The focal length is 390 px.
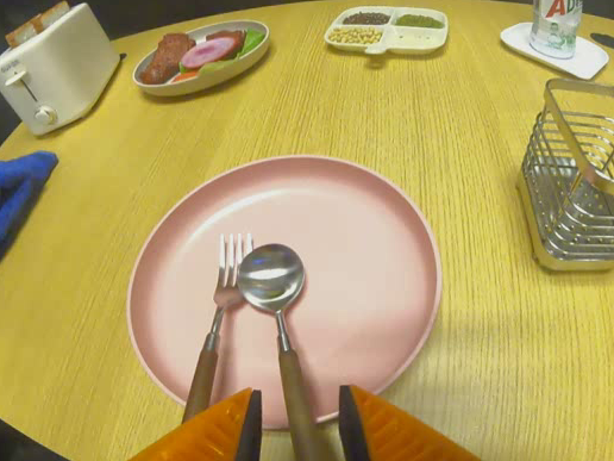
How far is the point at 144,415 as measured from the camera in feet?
0.678

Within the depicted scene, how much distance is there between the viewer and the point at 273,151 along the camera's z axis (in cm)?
34.3

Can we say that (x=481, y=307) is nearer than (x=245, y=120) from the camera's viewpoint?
Yes

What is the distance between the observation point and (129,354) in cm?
23.7

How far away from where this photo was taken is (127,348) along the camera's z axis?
24.0 cm

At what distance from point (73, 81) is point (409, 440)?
1.872 ft

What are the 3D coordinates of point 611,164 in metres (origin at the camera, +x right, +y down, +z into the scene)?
(0.238, -0.061, 0.234)

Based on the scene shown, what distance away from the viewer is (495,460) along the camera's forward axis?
157mm

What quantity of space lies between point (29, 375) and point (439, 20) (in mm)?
669

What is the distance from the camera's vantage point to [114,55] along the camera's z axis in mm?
550

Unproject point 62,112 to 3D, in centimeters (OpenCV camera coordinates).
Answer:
(-33.8, -19.1, 44.3)

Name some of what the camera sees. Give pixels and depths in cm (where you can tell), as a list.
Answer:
- divided snack tray [386,30]: 44.0 cm
- pink plate [377,215]: 26.0 cm
- wire cutlery holder [595,176]
- toaster [54,68]: 39.0 cm
- fork [223,301]: 23.8 cm
- spoon [279,301]: 23.2 cm

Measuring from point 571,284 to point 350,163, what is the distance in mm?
178

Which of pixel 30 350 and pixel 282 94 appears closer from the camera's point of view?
pixel 30 350

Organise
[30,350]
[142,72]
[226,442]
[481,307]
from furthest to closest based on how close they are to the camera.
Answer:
[142,72] → [30,350] → [481,307] → [226,442]

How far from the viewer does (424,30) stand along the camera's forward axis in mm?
427

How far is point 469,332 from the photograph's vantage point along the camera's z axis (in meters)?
0.210

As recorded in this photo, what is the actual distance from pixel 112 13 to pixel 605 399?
104.4 cm
